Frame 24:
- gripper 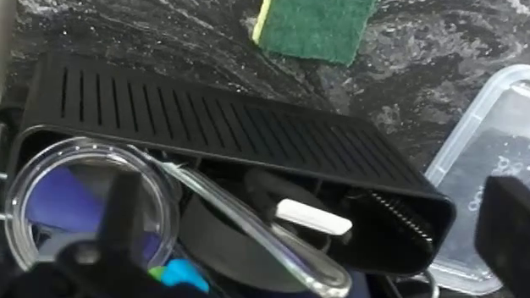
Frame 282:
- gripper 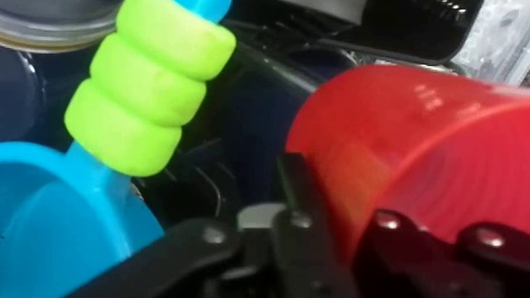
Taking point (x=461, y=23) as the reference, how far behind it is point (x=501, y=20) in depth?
21.0 centimeters
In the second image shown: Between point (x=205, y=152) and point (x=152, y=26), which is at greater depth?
Point (x=205, y=152)
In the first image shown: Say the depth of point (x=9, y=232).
30.3 centimeters
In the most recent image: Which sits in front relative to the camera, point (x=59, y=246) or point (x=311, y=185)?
Point (x=311, y=185)
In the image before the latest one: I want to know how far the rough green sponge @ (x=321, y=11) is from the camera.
45.6 centimeters
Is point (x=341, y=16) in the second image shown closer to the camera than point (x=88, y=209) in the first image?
Yes
